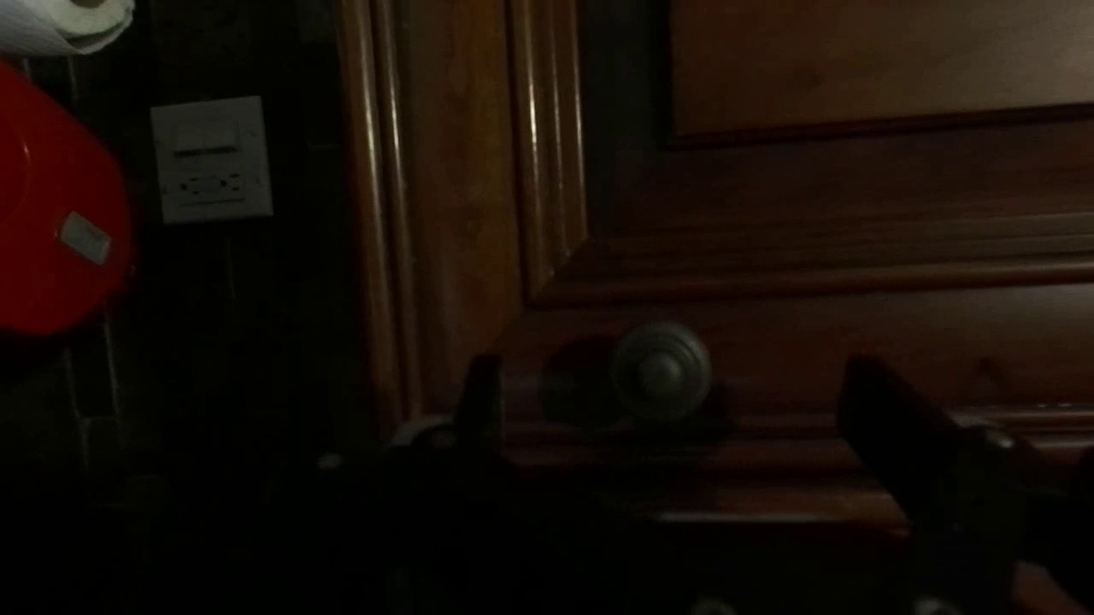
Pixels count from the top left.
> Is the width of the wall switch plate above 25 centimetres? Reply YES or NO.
NO.
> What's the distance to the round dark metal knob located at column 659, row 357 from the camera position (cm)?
16.6 centimetres.
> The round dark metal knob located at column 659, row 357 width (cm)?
2.6 centimetres.
